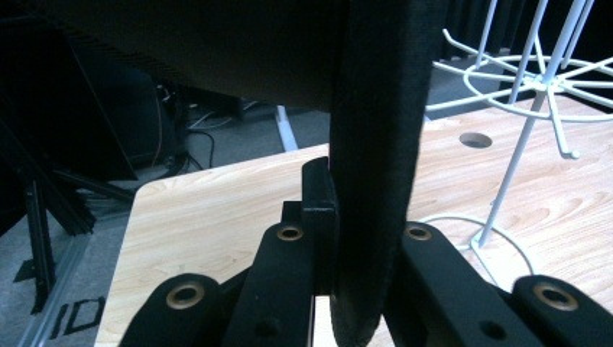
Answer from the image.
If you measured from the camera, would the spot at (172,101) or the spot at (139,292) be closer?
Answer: The spot at (139,292)
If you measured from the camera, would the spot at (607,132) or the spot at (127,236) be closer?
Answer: The spot at (127,236)
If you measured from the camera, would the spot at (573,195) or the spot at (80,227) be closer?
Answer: The spot at (573,195)
